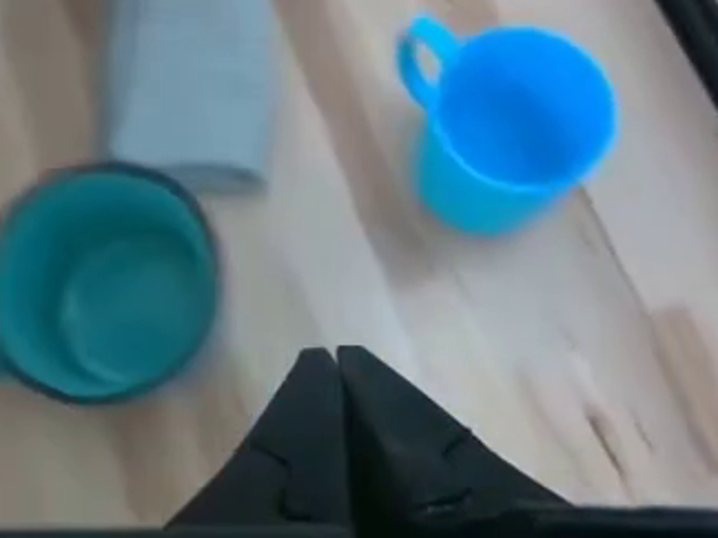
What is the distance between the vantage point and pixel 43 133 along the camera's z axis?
42.5 centimetres

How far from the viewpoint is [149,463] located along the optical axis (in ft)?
1.266

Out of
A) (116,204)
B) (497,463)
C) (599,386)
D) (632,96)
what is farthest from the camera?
(632,96)

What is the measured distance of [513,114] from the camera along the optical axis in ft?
1.404

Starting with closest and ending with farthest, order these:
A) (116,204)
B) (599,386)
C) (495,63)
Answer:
1. (116,204)
2. (495,63)
3. (599,386)

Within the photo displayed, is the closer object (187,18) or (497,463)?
(497,463)

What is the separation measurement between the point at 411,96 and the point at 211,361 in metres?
0.203

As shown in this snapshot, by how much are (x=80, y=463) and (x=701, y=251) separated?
1.219ft

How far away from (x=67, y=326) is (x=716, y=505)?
36.2 cm

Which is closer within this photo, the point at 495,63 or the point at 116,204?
the point at 116,204

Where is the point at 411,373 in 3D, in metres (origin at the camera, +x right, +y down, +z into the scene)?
(0.027, 0.058, 0.411)

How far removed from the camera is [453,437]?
78 millimetres

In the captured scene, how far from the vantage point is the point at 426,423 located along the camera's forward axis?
3.21 inches

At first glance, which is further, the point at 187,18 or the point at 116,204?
the point at 187,18

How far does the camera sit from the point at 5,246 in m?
0.311

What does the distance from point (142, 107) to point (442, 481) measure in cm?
37.9

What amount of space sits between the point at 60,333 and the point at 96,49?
188mm

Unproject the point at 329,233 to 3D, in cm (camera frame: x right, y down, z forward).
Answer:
(-1.9, -2.1, 42.6)

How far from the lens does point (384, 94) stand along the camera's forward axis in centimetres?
45.0

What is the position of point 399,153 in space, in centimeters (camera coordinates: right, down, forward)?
(2.3, -7.0, 44.2)

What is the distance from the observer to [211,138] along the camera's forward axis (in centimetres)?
40.2

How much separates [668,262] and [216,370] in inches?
10.45

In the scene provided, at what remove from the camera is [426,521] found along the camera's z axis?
63 mm
